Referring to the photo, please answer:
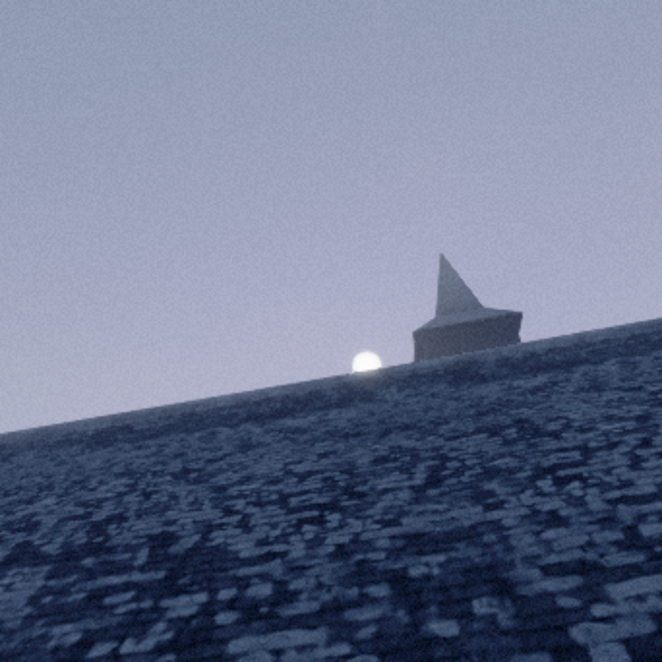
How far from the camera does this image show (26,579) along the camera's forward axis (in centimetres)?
754

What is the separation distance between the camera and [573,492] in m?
7.04

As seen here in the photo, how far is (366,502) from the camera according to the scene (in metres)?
7.85

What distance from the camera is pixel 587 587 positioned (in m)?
5.46

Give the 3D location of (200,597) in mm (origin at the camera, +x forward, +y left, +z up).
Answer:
(6507, 1358, -2817)

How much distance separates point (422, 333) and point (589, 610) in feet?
64.8

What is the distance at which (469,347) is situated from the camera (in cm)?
2429

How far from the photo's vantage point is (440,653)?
16.7 feet

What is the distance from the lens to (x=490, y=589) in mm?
5729

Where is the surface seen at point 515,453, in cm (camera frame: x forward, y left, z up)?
(831, -252, -170)

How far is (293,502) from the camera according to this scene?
27.0ft

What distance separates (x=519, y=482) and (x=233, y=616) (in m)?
3.70

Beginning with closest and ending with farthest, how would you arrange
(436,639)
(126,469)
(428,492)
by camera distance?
(436,639), (428,492), (126,469)

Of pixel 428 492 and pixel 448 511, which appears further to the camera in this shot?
pixel 428 492

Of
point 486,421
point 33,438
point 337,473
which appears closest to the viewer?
point 337,473

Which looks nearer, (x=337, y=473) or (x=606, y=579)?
(x=606, y=579)

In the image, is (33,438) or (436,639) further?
(33,438)

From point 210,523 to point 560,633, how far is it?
15.1 feet

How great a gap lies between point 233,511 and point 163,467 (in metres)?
2.51

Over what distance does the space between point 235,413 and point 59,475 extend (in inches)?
129

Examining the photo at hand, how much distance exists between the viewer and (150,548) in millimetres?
7717

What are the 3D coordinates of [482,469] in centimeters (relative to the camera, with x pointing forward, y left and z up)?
(808, -201, -186)

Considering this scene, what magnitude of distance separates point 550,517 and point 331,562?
2427mm
